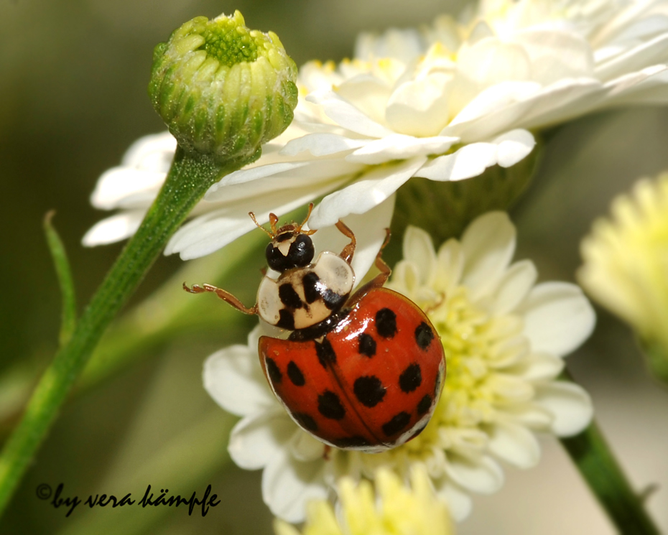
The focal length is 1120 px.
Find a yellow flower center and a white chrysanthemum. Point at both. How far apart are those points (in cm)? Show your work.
Yellow flower center: at (462, 377), depth ~ 3.7 cm
White chrysanthemum: at (477, 381), depth ~ 3.7 cm
Offset in the image plane ~ 0.1 cm
Depth offset = 3.7 - 3.7 = 0.0 cm
Distance = sqrt(offset in the image plane**2 + depth offset**2) = sqrt(0.1**2 + 0.0**2) = 0.1 cm
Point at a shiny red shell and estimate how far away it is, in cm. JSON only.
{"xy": [360, 374], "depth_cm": 3.4}
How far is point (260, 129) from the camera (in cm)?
3.2
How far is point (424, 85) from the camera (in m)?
0.033
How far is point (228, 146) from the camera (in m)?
0.032
